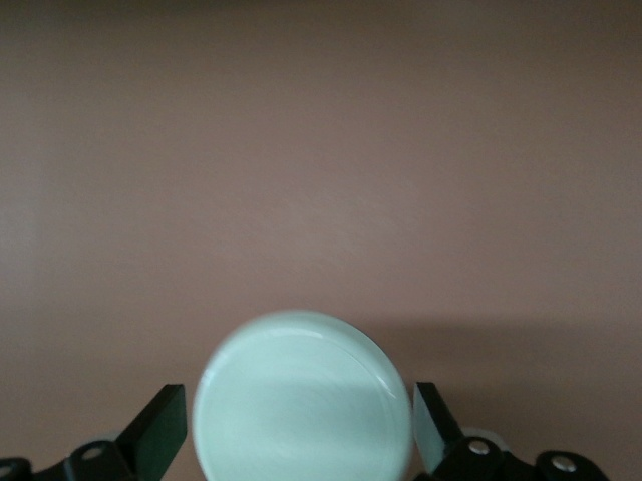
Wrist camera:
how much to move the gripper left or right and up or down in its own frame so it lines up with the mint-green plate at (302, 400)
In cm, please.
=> left by 0.6 centimeters, then down by 6.6 centimeters
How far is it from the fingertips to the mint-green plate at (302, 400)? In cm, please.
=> about 14.0 centimeters
